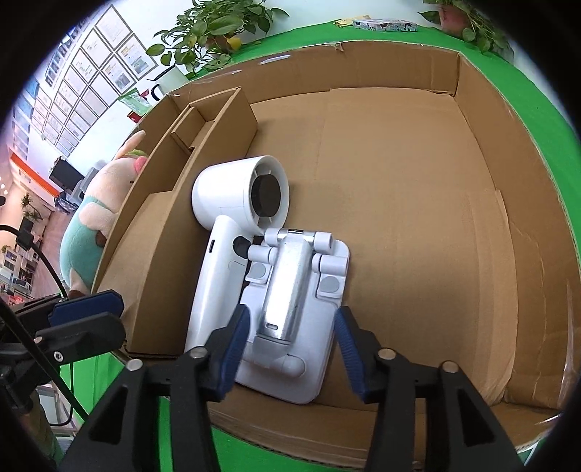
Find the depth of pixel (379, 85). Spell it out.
two hundred eleven millimetres
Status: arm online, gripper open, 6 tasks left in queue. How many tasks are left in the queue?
There are 6 tasks left in the queue.
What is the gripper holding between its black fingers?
Nothing
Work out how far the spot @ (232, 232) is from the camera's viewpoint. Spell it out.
one hundred thirty-eight millimetres
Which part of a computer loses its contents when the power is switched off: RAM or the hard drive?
RAM
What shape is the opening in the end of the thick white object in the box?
Round
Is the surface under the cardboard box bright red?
No, the surface under the box is green.
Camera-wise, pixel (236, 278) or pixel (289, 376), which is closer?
pixel (289, 376)
